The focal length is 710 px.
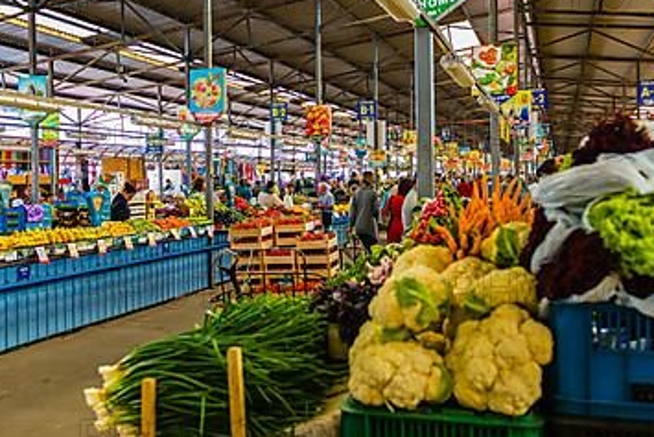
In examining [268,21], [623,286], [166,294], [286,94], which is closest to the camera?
[623,286]

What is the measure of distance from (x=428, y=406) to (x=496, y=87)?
7.06 meters

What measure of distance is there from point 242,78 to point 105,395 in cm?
2338

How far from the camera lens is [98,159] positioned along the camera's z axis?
32223 millimetres

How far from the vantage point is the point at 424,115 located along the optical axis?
4.47 meters

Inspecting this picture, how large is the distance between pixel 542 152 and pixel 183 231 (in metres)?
21.7

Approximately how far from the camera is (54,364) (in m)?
6.69

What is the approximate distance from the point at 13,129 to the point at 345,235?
16778 mm

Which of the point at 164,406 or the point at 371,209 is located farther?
the point at 371,209

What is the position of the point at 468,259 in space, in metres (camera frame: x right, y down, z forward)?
(0.47, 0.13, 2.43)

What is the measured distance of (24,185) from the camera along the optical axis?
1814cm

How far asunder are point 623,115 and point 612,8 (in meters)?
17.9

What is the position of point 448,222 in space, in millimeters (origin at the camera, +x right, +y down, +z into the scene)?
(481, 13, 2920)

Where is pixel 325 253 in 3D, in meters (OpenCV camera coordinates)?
(-0.03, 0.35, 7.26)

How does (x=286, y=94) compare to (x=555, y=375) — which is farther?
(x=286, y=94)

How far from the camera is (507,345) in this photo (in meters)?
1.83

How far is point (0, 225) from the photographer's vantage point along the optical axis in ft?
36.3

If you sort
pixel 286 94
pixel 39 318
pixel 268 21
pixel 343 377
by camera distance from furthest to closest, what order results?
pixel 286 94 → pixel 268 21 → pixel 39 318 → pixel 343 377

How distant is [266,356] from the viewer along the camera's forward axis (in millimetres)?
2154

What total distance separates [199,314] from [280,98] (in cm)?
2053

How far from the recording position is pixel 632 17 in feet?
61.8

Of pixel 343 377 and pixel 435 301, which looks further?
pixel 343 377

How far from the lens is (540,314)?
199 centimetres
